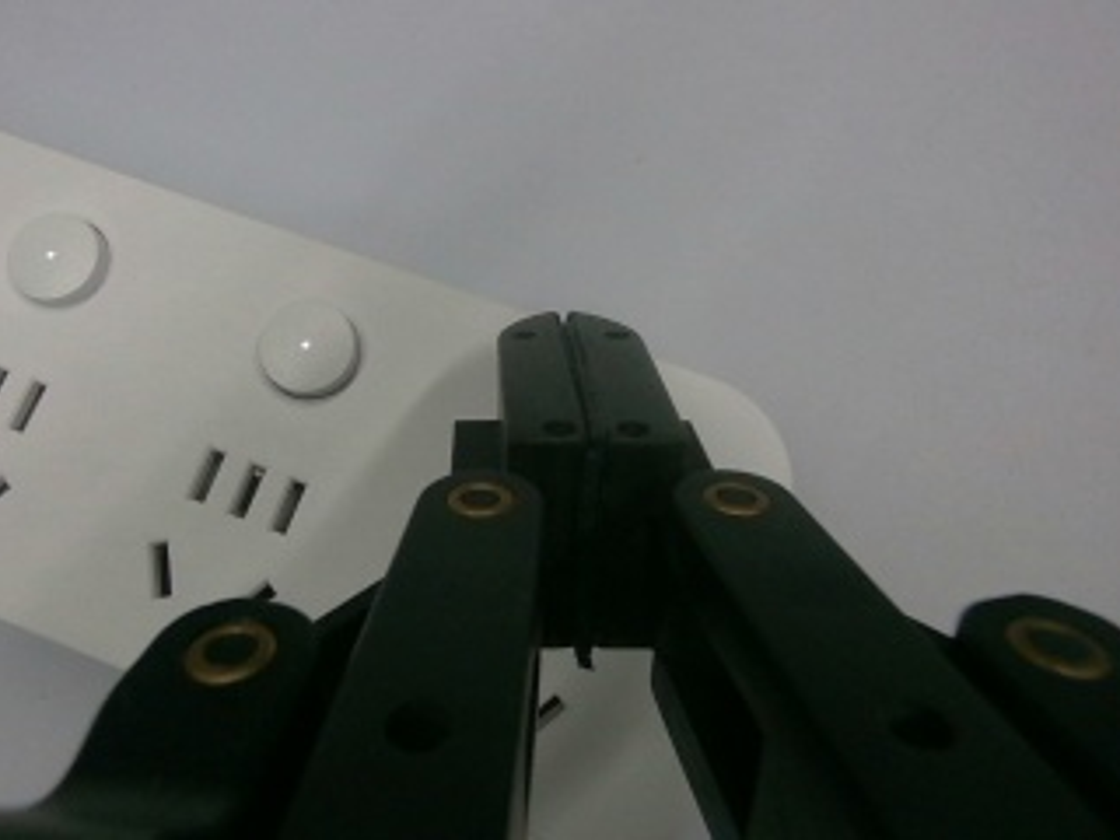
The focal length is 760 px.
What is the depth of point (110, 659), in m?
0.104
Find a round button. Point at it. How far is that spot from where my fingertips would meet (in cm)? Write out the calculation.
Where the fingertips would meet: pixel (582, 433), depth ≈ 11.2 cm
Round button: pixel (309, 341), depth ≈ 11.3 cm
Forward = object depth − fingertip depth = 11.3 − 11.2 = 0.1 cm
Right of the fingertips ≈ -4.0 cm
Down from the fingertips ≈ -1.4 cm
Total distance = √(forward² + right² + down²) = √(0.1² + (-4.0)² + (-1.4)²) = 4.2 cm
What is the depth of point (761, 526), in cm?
7.3
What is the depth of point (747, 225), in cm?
15.0
